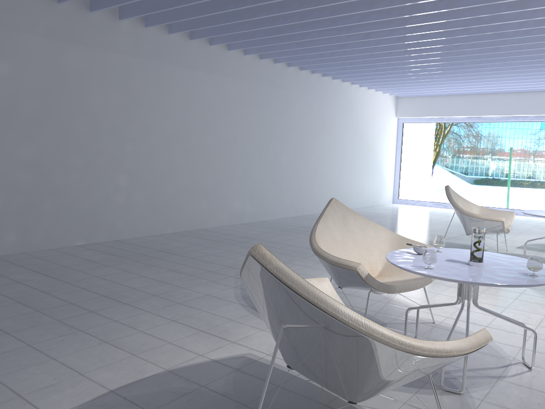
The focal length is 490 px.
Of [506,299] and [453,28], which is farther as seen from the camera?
[453,28]

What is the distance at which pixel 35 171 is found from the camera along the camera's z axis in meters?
4.82

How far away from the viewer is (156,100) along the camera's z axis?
5.89 m

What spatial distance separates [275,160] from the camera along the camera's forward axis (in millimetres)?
7831

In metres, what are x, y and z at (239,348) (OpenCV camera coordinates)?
(-0.18, 0.77, 2.62)

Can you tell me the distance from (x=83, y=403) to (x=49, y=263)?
8.80 feet

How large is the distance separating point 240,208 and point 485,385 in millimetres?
5258

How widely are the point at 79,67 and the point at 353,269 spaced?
12.7 feet

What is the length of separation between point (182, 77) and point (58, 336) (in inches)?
165

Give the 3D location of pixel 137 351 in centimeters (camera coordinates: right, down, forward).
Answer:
(-70, 76, 253)

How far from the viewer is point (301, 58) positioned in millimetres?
7271

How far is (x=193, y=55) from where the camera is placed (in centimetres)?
628

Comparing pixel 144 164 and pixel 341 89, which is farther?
pixel 341 89

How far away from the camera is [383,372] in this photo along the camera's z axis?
1.51 meters

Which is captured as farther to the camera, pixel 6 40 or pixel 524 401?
pixel 6 40

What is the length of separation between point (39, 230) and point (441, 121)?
341 inches

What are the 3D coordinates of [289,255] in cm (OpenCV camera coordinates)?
(18, 54, 509)

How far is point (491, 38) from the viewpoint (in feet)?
18.5

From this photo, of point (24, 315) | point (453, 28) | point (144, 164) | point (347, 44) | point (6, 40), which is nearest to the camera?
point (24, 315)

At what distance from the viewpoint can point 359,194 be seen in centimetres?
1017

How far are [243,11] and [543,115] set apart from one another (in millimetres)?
7012

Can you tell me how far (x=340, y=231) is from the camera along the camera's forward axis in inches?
131

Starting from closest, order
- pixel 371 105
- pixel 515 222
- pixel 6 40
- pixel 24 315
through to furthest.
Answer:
pixel 24 315 → pixel 6 40 → pixel 515 222 → pixel 371 105
